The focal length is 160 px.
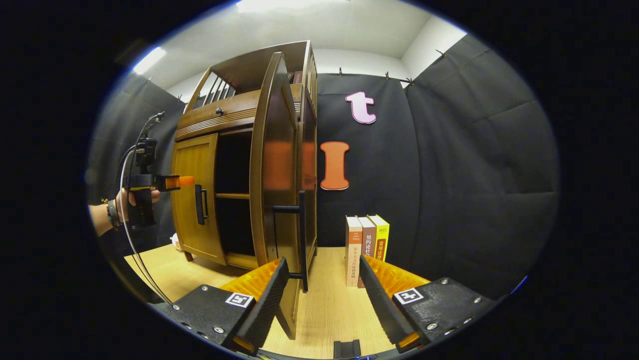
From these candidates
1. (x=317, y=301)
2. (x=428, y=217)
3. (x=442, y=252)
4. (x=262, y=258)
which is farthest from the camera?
(x=428, y=217)

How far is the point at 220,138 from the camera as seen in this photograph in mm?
439

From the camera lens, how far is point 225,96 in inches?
29.50

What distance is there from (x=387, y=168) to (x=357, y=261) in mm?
641

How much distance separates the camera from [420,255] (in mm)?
811

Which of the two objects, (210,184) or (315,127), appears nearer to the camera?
(210,184)

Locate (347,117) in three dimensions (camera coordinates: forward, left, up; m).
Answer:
(0.903, -0.167, 0.468)

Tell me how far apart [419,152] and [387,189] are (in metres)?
0.361

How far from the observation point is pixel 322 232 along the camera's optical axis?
2.943 ft

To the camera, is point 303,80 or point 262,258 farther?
point 303,80

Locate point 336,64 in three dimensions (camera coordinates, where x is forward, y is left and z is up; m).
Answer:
(0.952, -0.130, 1.093)

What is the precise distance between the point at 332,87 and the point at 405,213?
106.0 centimetres

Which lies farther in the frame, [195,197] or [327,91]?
[327,91]

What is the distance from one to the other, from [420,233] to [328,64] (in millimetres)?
1573

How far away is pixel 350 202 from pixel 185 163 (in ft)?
2.747

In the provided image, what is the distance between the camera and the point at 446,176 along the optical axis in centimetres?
69.9

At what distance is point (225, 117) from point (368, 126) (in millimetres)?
789

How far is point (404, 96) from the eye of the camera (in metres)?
0.896

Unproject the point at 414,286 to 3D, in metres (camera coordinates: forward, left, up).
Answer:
(0.077, -0.067, -0.082)

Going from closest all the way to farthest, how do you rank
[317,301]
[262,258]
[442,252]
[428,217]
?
1. [262,258]
2. [317,301]
3. [442,252]
4. [428,217]

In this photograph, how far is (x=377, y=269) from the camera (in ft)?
0.375

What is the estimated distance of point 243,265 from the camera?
43.0 cm

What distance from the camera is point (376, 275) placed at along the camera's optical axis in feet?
0.344
